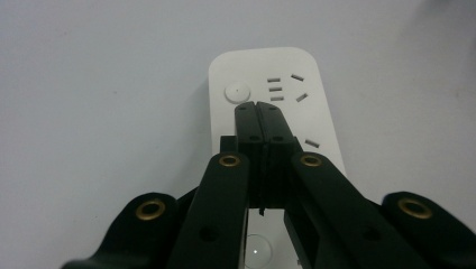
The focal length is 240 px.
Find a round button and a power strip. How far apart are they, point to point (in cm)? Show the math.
Round button: at (237, 91), depth: about 14.3 cm
Power strip: at (272, 75), depth: about 14.9 cm
Offset across the image: about 2.4 cm
Depth offset = 14.9 - 14.3 = 0.6 cm
Distance = sqrt(offset across the image^2 + depth offset^2) = sqrt(2.4^2 + 0.6^2) = 2.5 cm
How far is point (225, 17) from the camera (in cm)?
21.0
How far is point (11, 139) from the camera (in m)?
0.167
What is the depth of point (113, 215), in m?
0.146
